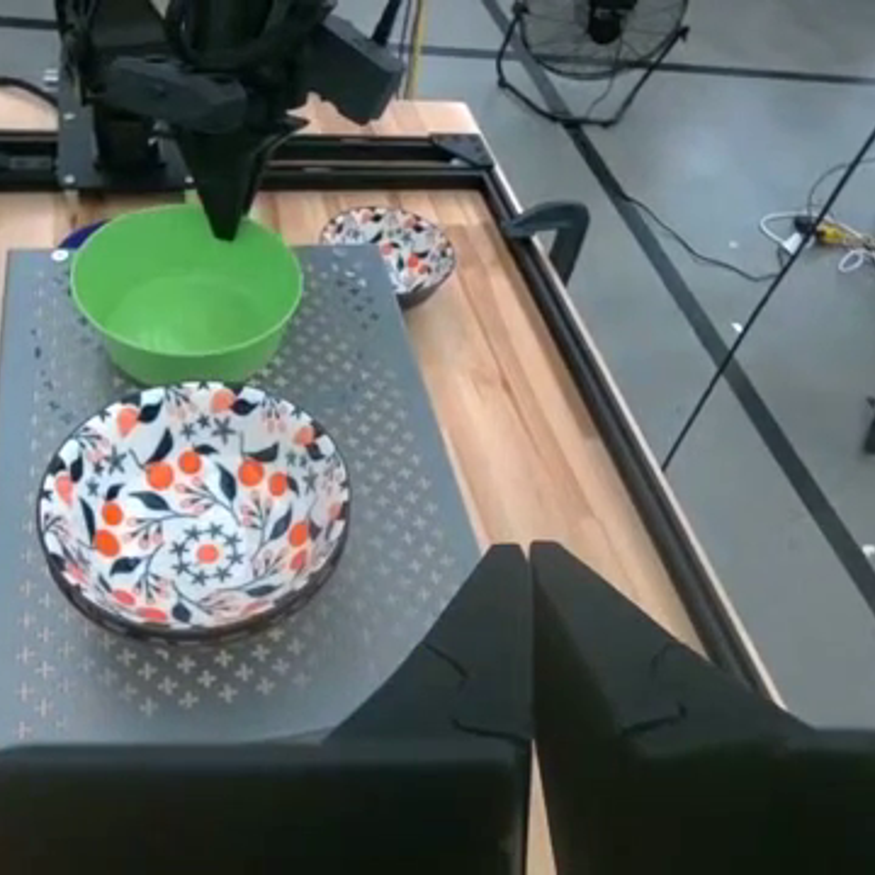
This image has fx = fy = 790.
### Is the floral mini bowl seen at 195,487 wider than 2 inches across?
(A) No
(B) Yes
B

### Down or up in the picture: which way must the floral mini bowl seen at 195,487 go to end up at the green bowl seen at 183,295?
(A) down
(B) up
B

